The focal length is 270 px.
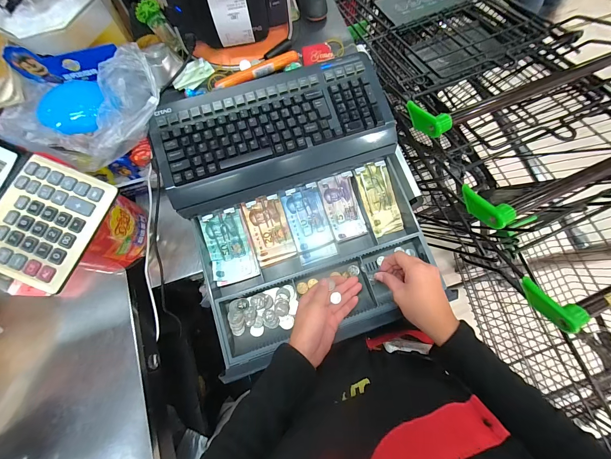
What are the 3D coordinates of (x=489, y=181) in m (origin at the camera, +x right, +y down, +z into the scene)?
(0.674, -0.176, 1.003)

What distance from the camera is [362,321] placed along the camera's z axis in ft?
1.43

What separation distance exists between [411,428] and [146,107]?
0.50 metres

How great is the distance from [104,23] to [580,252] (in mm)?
1318

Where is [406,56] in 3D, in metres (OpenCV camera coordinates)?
(0.245, -0.419, 0.667)

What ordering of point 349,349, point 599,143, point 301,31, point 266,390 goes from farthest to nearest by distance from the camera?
point 599,143 → point 301,31 → point 349,349 → point 266,390

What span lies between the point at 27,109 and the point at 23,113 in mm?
13

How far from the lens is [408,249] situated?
19.58 inches

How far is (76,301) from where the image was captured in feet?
1.77

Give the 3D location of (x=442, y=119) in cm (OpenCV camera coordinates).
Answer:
(24.0, -19.2, 48.2)

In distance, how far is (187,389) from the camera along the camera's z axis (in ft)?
2.20

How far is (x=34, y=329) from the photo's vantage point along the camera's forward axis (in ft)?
1.92

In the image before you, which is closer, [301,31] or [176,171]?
[176,171]

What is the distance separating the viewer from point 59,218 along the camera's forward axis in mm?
340

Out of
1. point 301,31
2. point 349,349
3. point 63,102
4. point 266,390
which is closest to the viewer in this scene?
point 266,390

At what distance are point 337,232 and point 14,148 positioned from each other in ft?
1.55

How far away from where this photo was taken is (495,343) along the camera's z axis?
83.2 cm

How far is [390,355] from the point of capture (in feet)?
1.31

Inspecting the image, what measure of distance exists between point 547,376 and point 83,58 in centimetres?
128.2

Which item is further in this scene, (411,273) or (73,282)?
(73,282)

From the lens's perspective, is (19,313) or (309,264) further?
(19,313)

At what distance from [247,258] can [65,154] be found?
332 mm

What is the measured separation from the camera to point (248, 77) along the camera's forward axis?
19.05 inches
